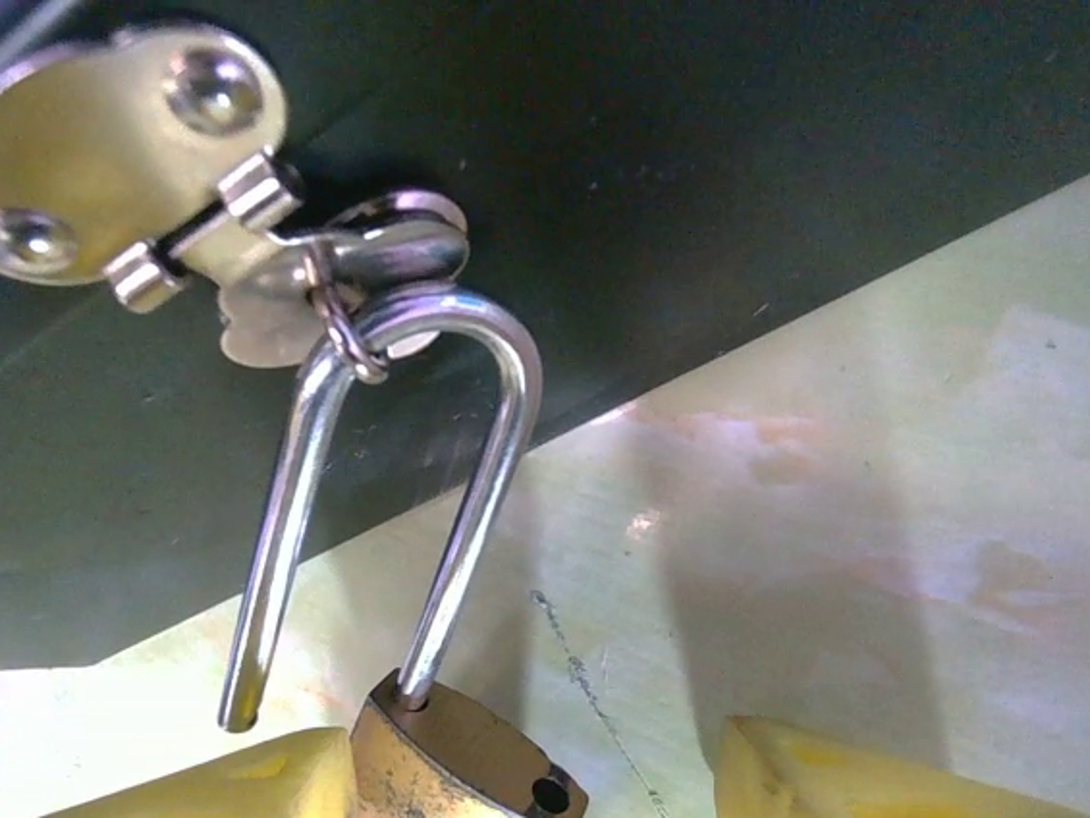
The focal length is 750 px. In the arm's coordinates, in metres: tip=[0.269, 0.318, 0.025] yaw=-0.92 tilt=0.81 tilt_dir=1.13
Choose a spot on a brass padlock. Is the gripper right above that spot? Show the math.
Brass padlock: pixel (450, 801)
Spot straight below the gripper: (541, 757)
Offset right in the picture: about -0.008 m
Offset up in the picture: about -0.004 m
Picture right, in the arm's axes = (cos(yaw), sin(yaw)) = (cos(-0.92), sin(-0.92)) = (0.606, -0.796)
Picture up, in the arm's axes = (-sin(yaw), cos(yaw)) = (0.796, 0.606)
Move = offset right * picture right + offset up * picture up = -0.008 * (0.606, -0.796) + (-0.004) * (0.796, 0.606) = (-0.008, 0.004) m
New position = tip + move = (0.269, 0.318) + (-0.008, 0.004) = (0.261, 0.322) m
Distance to move = sqrt((-0.008)^2 + 0.004^2) = 0.009 m
Lined up (within 0.02 m)? 0.009 < 0.02, so yes
